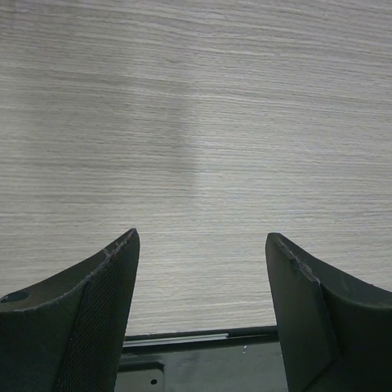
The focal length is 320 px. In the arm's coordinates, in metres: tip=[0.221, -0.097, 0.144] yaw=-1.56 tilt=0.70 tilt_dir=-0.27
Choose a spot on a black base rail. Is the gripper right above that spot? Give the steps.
Black base rail: at (195, 359)
Spot straight below the gripper: (172, 186)
Gap right in the image ~ 0.020 m
Gap up in the image ~ -0.180 m
Image right, in the arm's axes = (cos(yaw), sin(yaw)) = (cos(-1.56), sin(-1.56)) = (0.011, -1.000)
Image up, in the arm's axes = (-sin(yaw), cos(yaw)) = (1.000, 0.011)
Move = gap right * image right + gap up * image up = 0.020 * (0.011, -1.000) + (-0.180) * (1.000, 0.011) = (-0.180, -0.022) m
New position = tip + move = (0.221, -0.097) + (-0.180, -0.022) = (0.041, -0.119) m
Distance to move = sqrt((-0.180)**2 + (-0.022)**2) = 0.181 m
Lined up (within 0.02 m)? 0.181 >= 0.02, so no
